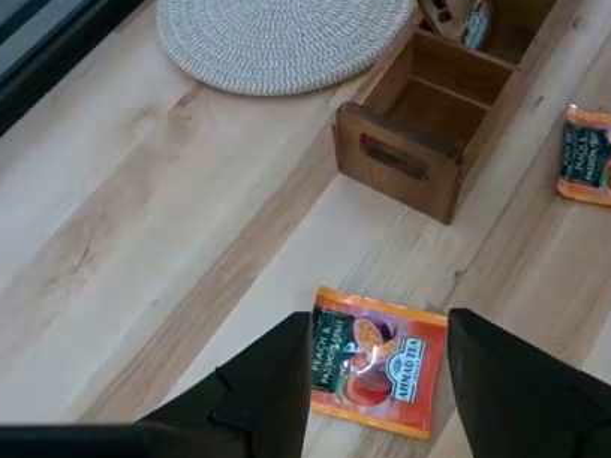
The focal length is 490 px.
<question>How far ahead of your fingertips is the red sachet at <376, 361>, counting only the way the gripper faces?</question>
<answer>approximately 12.3 centimeters</answer>
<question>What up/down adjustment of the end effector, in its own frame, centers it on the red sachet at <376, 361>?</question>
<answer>down: 8.6 centimeters</answer>
